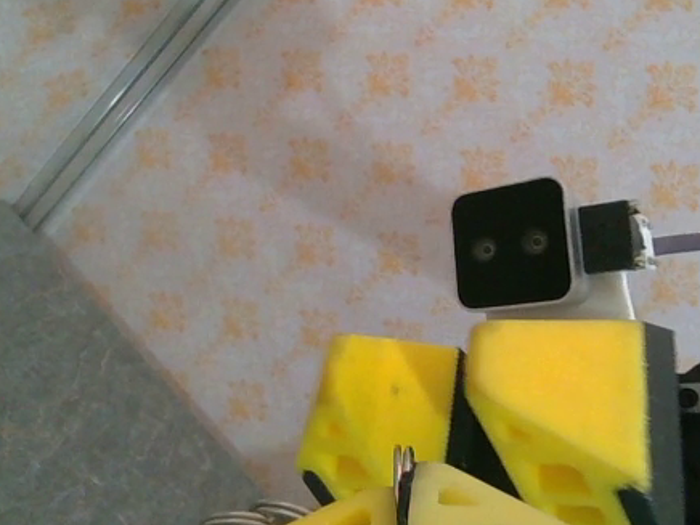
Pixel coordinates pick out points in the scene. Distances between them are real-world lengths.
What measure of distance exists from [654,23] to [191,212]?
52.5 centimetres

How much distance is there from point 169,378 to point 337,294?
0.232m

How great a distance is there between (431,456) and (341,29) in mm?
591

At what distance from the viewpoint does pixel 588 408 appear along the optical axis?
4.45 inches

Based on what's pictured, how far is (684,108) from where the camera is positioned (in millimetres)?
583

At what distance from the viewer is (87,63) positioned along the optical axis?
67.0cm

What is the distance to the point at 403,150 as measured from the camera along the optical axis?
66.3 centimetres

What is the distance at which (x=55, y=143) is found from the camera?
2.405 ft

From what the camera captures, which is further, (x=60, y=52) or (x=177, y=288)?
(x=177, y=288)

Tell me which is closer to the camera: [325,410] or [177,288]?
[325,410]

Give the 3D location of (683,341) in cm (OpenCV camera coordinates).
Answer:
(33.1, 7.8, 60.2)

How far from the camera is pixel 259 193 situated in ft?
2.338

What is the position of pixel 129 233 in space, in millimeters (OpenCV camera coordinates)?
(-259, -34, 763)

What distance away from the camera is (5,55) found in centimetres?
58.7

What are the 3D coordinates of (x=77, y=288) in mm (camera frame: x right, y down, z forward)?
(-302, 29, 723)

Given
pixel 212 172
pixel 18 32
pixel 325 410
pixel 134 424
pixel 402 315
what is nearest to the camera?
pixel 325 410

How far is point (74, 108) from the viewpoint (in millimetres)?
710

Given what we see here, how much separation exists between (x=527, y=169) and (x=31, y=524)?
0.525 metres

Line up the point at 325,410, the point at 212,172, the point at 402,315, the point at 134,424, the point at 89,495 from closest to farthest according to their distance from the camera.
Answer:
the point at 325,410 < the point at 89,495 < the point at 134,424 < the point at 402,315 < the point at 212,172

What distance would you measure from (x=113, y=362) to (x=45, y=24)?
330 mm

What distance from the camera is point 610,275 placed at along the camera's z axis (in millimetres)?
198

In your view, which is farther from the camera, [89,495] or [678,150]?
[678,150]

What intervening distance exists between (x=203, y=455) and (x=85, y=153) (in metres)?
0.366
